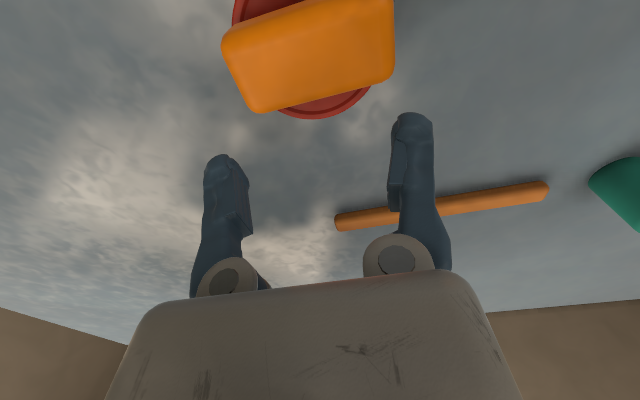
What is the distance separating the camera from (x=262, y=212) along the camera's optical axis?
0.391m

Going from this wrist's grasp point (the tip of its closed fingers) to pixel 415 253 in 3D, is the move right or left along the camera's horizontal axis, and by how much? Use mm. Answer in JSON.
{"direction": "right", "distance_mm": 28}

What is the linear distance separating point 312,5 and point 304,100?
49 millimetres

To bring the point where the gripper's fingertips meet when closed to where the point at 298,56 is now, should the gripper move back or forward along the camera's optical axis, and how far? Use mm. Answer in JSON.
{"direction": "forward", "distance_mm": 19}

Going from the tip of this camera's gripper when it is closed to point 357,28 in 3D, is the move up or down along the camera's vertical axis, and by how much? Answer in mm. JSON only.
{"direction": "up", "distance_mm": 67}

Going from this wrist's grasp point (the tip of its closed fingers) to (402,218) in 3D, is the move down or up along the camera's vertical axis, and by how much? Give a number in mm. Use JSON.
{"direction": "down", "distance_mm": 29}

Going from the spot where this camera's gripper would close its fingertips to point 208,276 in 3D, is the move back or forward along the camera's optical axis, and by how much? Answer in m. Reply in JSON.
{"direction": "back", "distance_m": 0.045}

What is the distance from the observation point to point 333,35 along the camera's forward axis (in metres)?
0.133

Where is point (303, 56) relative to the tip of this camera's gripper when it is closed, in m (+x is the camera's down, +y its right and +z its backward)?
(-0.058, -0.006, -0.019)

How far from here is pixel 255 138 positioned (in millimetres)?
292

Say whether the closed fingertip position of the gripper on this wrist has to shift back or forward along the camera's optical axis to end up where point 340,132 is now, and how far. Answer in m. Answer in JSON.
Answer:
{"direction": "forward", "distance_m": 0.167}

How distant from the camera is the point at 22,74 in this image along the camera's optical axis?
9.31 inches

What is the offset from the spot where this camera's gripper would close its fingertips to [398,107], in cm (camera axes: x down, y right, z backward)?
(-7.6, 8.8, -14.5)

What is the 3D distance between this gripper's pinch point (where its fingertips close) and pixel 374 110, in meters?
0.176

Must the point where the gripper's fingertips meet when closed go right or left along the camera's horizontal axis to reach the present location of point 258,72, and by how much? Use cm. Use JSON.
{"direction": "left", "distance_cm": 3.3}

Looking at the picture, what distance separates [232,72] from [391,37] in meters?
0.094

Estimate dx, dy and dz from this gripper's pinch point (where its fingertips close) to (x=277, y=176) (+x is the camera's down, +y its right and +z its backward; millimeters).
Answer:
(-9, -55, -215)

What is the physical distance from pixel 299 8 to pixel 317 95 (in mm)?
45

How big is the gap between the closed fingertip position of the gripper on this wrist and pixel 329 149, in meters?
0.189

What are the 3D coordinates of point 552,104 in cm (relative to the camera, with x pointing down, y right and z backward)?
(-10.3, 25.0, -26.6)
